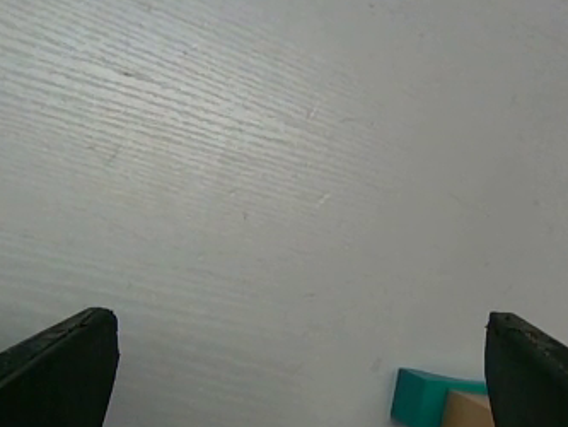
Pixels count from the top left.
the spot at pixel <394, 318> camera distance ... 0.321 m.
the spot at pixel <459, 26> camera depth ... 0.331 m.
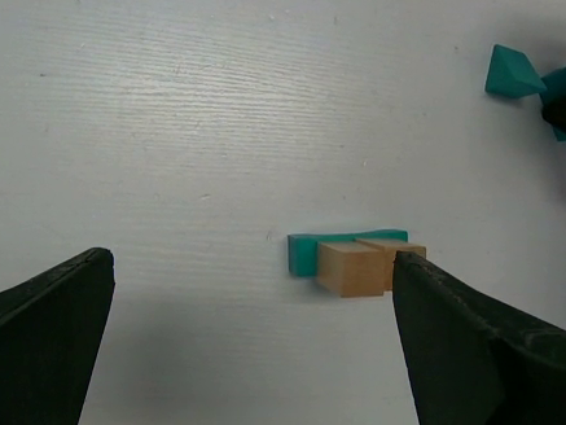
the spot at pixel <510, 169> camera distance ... 0.375 m.
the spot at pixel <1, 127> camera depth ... 0.301 m.
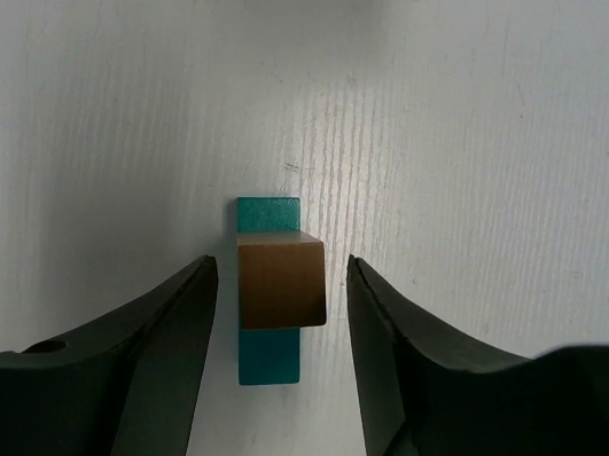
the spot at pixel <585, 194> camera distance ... 0.222 m.
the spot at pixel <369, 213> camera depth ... 0.206 m.
